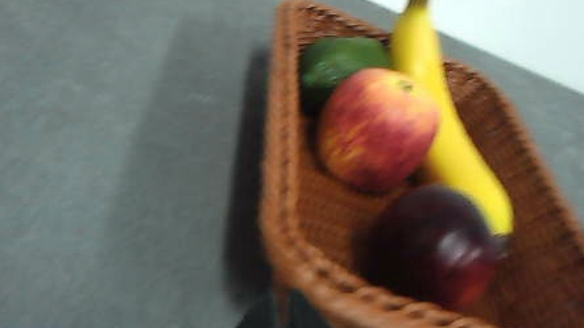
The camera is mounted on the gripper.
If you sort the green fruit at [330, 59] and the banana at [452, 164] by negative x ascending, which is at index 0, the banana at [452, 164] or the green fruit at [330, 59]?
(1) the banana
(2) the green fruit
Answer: 1
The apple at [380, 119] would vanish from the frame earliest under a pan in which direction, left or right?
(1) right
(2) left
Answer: 2
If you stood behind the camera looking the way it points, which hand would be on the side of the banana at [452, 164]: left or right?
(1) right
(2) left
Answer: 1
